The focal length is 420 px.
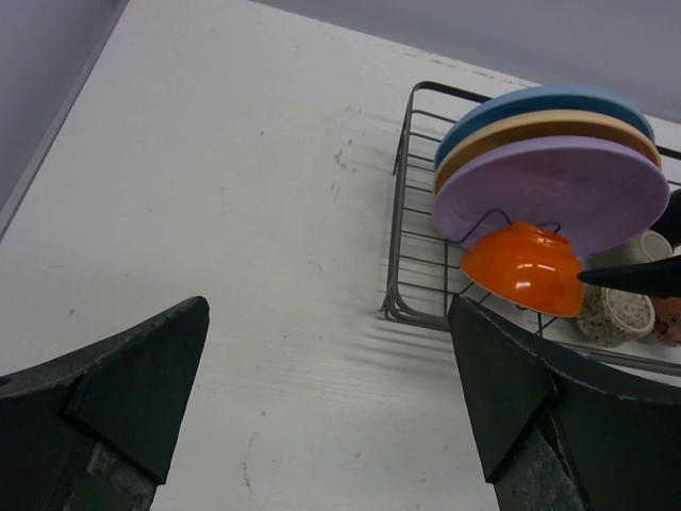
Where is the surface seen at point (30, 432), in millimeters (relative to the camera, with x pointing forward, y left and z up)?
(68, 52, -29)

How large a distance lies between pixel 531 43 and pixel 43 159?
664mm

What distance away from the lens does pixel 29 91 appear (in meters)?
0.44

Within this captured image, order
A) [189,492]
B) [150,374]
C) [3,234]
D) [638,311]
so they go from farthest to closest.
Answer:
[638,311], [3,234], [189,492], [150,374]

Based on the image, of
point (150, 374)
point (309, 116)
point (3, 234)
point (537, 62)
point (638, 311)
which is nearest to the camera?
point (150, 374)

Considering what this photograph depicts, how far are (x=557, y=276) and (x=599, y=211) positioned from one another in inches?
3.30

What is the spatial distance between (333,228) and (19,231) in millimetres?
302

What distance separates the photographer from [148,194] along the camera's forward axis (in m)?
0.43

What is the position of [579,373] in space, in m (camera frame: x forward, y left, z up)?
(0.080, -0.045, -0.022)

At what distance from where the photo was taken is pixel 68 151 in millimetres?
427

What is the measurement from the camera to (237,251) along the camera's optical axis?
423mm

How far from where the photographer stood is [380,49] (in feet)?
1.93

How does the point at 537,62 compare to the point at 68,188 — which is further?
the point at 537,62

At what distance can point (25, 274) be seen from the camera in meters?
0.37

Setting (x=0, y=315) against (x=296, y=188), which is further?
(x=296, y=188)

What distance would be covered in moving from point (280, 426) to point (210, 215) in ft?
0.72

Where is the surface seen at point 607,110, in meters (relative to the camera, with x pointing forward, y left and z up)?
(0.330, -0.209, 0.120)

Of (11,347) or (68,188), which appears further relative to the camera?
(68,188)

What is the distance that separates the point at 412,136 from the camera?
0.53 m

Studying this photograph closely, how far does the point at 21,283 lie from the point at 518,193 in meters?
0.46

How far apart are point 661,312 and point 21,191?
680mm

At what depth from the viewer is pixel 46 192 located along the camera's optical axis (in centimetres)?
40.5

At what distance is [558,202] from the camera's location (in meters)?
0.39
